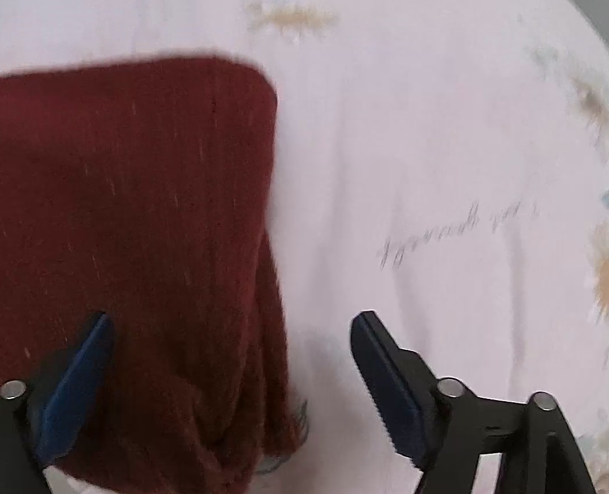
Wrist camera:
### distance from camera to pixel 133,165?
about 14.9 centimeters

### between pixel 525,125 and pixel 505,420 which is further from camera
pixel 525,125

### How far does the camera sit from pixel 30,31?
about 25.5 centimeters

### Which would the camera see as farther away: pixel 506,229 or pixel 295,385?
pixel 506,229

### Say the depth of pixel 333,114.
about 23.0 centimeters

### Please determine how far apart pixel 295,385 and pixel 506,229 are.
about 16.8 centimeters

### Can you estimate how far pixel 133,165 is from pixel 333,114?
about 13.9 centimeters

